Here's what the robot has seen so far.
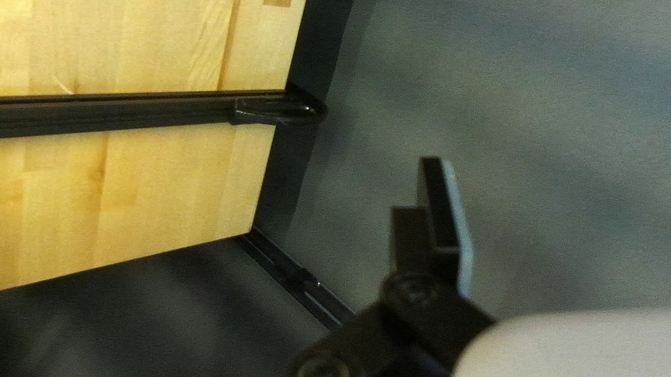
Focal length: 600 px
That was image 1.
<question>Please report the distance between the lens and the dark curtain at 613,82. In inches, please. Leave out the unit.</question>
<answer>19.1</answer>
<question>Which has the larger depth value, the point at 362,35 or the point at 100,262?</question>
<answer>point at 362,35</answer>
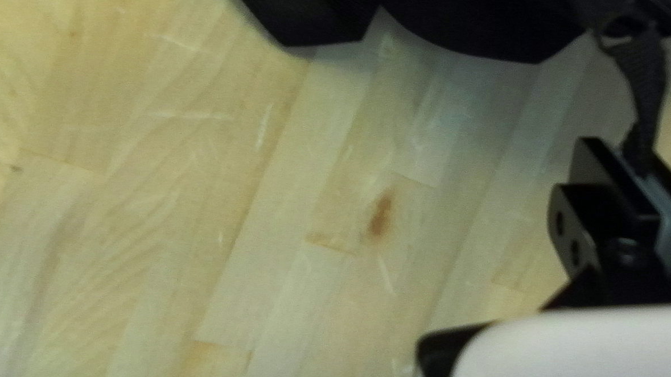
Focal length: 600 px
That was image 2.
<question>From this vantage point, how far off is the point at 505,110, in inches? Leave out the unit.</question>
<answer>11.3</answer>
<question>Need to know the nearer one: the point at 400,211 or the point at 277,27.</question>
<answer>point at 277,27</answer>
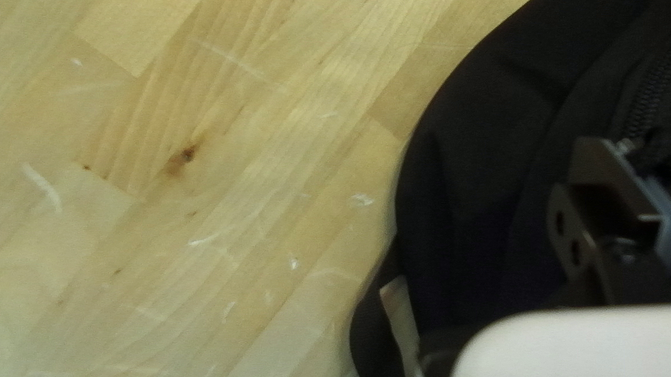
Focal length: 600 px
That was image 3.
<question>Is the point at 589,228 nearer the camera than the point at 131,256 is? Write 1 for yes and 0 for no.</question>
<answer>1</answer>
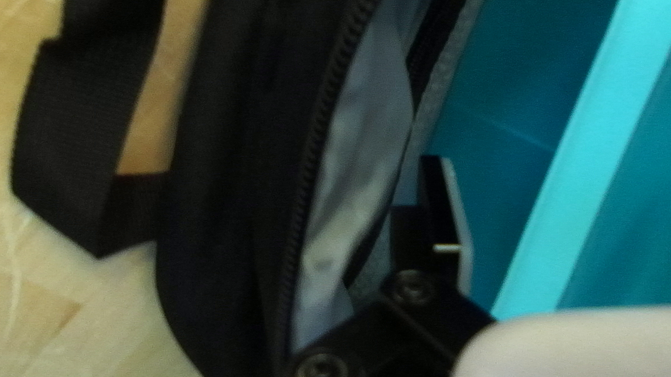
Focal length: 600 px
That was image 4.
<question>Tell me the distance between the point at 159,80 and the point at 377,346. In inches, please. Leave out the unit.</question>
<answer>4.3</answer>
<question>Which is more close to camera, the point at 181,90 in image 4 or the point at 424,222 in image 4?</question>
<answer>point at 424,222 in image 4</answer>
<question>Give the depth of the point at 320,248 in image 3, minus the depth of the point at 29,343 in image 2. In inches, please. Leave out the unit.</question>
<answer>2.2</answer>
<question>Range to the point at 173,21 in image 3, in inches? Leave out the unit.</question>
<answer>9.1</answer>
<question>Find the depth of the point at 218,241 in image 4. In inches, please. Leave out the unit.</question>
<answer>7.5</answer>
